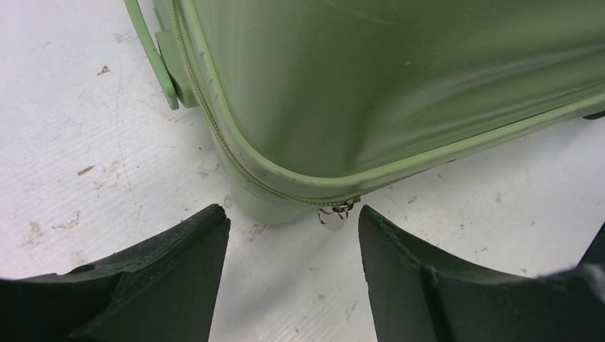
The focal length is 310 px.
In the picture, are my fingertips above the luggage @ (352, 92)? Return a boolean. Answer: False
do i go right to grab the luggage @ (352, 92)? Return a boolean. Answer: True
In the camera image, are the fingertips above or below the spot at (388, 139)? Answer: Below
